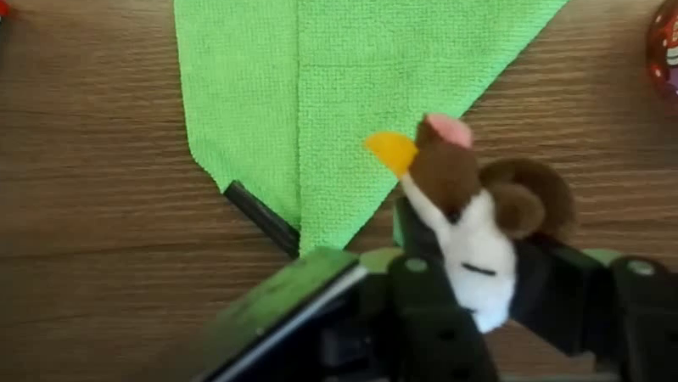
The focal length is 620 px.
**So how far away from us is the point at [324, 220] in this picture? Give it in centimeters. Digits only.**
28

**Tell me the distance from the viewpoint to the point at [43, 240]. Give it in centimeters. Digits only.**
29

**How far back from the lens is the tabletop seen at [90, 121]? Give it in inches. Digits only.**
11

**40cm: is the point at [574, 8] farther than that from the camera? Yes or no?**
No

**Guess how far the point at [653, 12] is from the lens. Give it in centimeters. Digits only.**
28

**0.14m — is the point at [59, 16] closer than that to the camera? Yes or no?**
No

